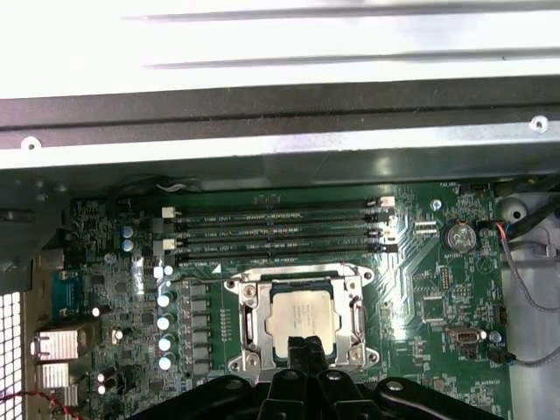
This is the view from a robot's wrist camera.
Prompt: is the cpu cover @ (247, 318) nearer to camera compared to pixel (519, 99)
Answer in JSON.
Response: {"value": false}

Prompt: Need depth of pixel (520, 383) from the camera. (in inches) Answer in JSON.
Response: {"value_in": 9.9}

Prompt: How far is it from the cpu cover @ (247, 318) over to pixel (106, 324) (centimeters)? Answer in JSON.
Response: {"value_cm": 9.6}

